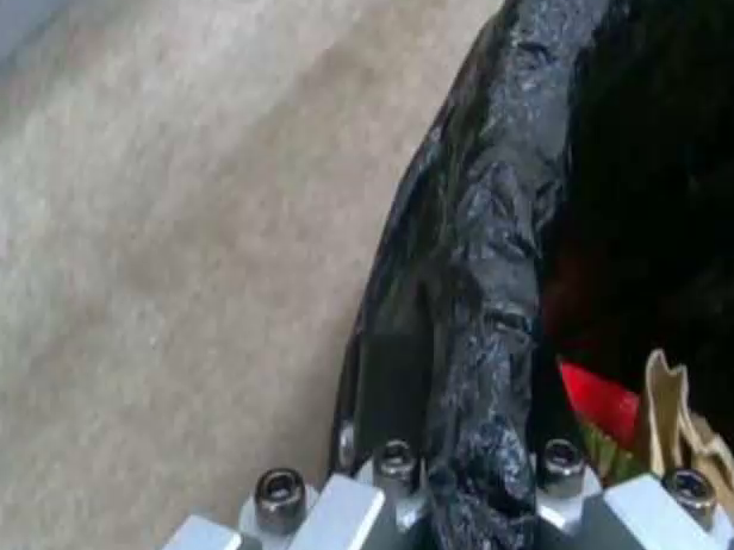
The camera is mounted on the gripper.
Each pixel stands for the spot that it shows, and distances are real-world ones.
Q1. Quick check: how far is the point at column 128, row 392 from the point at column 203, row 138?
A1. about 145 mm

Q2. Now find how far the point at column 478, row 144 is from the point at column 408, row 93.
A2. about 386 mm

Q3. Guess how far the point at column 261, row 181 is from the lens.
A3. about 421 mm

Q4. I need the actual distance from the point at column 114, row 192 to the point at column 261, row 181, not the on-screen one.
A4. about 96 mm

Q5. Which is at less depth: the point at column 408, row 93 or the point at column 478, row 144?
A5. the point at column 478, row 144

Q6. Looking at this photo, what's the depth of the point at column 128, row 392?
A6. about 350 mm

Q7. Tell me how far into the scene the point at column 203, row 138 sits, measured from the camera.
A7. about 419 mm

